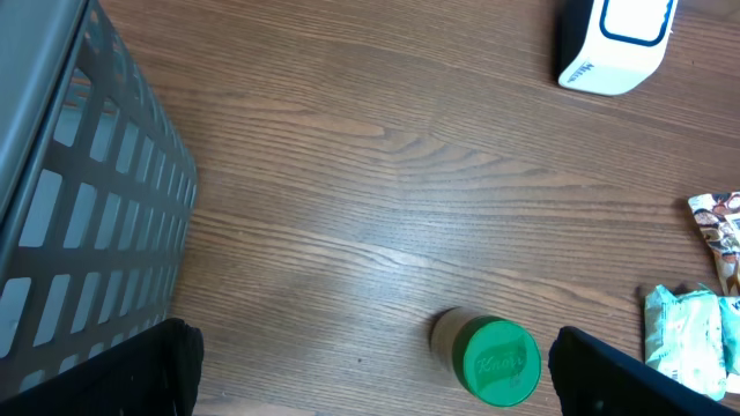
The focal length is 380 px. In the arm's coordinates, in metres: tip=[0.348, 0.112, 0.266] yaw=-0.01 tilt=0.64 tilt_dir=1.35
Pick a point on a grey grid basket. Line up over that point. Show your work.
Grey grid basket: pixel (98, 180)
Going straight down, the gripper lands at: (327, 289)
Error right in the image ≈ -0.104 m
Error up in the image ≈ 0.054 m
Image right, in the arm's axes = (cos(yaw), sin(yaw)) = (cos(-0.01), sin(-0.01)) = (1.000, -0.010)
Image up, in the arm's axes = (-sin(yaw), cos(yaw)) = (0.010, 1.000)
Move = error right × image right + error up × image up = -0.104 × (1.000, -0.010) + 0.054 × (0.010, 1.000) = (-0.103, 0.055) m
Target = tip + move = (0.348, 0.112) + (-0.103, 0.055) = (0.245, 0.167) m
Distance to move = √((-0.103)² + 0.055²) = 0.117 m
Lined up before the move (within 0.02 m)? 0.117 ≥ 0.02, so no
